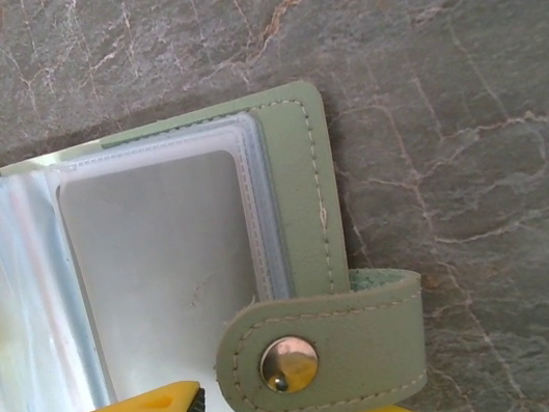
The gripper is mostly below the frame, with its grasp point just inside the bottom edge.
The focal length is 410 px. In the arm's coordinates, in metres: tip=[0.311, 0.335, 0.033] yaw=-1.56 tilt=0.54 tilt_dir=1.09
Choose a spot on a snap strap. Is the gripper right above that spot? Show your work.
Snap strap: at (349, 348)
Spot straight below the gripper: (276, 370)
Offset right in the picture: about 0.024 m
Offset up in the picture: about 0.022 m
Picture right, in the arm's axes = (cos(yaw), sin(yaw)) = (cos(-1.56), sin(-1.56)) = (0.011, -1.000)
Picture up, in the arm's axes = (-sin(yaw), cos(yaw)) = (1.000, 0.011)
Move = offset right * picture right + offset up * picture up = 0.024 * (0.011, -1.000) + 0.022 * (1.000, 0.011) = (0.022, -0.024) m
New position = tip + move = (0.311, 0.335) + (0.022, -0.024) = (0.333, 0.311) m
Distance to move = sqrt(0.022^2 + (-0.024)^2) = 0.033 m
Lined up (within 0.02 m)? 0.033 >= 0.02, so no
